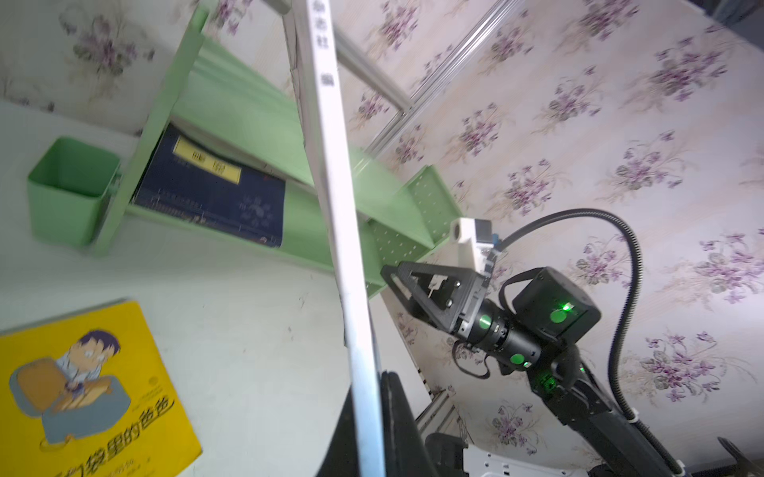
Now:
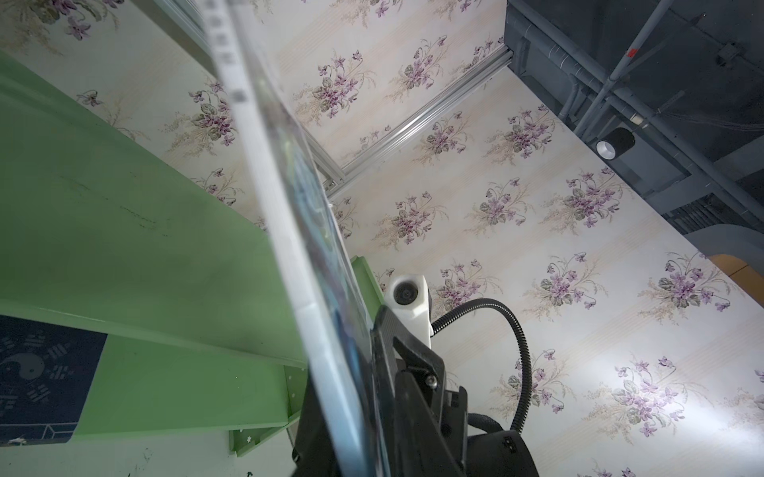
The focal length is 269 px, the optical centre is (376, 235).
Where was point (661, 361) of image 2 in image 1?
[762, 231]
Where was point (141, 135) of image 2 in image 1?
hidden
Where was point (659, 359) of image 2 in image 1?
[760, 228]
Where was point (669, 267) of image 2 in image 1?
out of view
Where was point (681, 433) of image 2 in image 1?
out of view
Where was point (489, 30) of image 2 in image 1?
out of view
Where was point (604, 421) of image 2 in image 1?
[680, 292]
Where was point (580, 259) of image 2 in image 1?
[666, 138]
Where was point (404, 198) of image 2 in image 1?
[470, 114]
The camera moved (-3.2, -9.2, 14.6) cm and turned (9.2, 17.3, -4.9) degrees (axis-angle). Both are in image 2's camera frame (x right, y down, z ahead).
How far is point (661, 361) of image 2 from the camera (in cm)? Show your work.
In image 1: (762, 231)
Lens distortion: small
With the camera's turn undone = (762, 231) rotated by (-9.2, -17.3, 4.9) degrees = (586, 291)
Shift in x = 586 − 661 = -75 px
Pixels from centre = 586 − 376 = 210 px
Depth = (focal length × move right − pixels from centre × move ahead) / shift = (269 × (-3.2) − 210 × 14.6) / (-75) = (-860.8 − 3066) / (-75) = -3926.8 / (-75) = 52.4 cm
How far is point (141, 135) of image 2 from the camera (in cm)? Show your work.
In image 1: hidden, so can't triangulate
Estimated depth ≈ 45.5 cm
